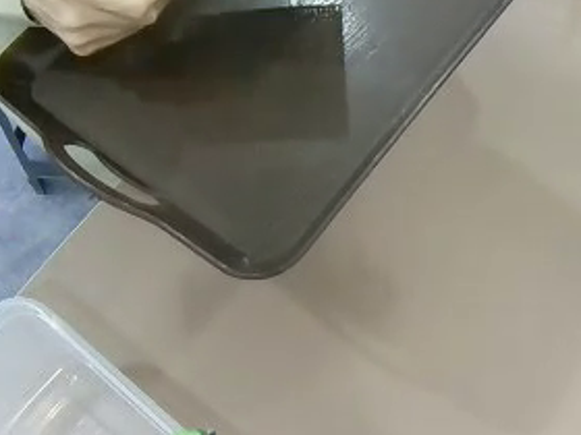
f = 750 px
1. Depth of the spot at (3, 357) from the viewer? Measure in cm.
57.0 centimeters
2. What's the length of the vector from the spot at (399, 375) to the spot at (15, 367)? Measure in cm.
31.5 centimeters
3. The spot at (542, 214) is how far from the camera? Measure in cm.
62.4 centimeters
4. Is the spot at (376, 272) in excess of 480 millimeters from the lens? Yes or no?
yes
